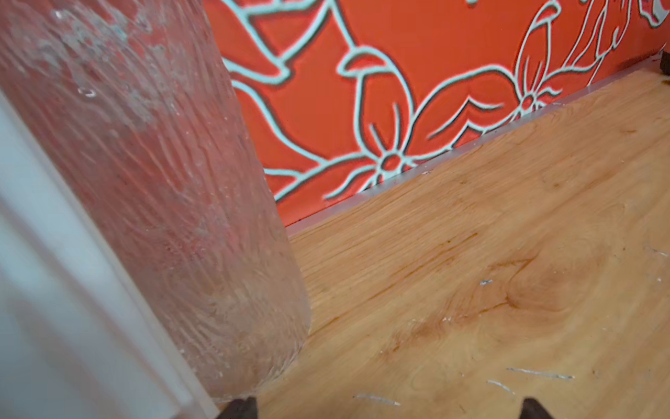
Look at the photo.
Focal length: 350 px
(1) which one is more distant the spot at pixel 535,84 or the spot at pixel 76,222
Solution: The spot at pixel 535,84.
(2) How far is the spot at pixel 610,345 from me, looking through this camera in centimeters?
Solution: Approx. 17.4 centimetres.
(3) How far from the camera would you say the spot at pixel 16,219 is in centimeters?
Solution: Approx. 7.9 centimetres.
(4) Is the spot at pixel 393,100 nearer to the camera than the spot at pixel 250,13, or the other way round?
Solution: The spot at pixel 250,13.
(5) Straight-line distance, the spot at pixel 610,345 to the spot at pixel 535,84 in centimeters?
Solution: Approx. 36.8 centimetres.
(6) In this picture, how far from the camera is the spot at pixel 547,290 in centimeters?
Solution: Approx. 21.0 centimetres.
